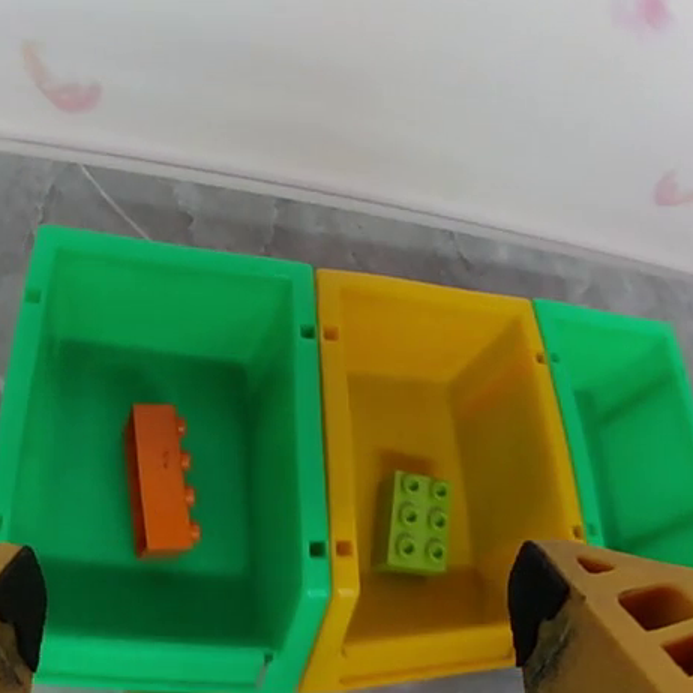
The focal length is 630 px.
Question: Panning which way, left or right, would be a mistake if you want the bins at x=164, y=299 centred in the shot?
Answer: right

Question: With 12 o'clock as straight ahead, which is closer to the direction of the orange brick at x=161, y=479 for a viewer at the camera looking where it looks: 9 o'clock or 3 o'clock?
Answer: 9 o'clock

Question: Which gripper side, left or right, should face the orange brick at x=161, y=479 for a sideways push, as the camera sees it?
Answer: left

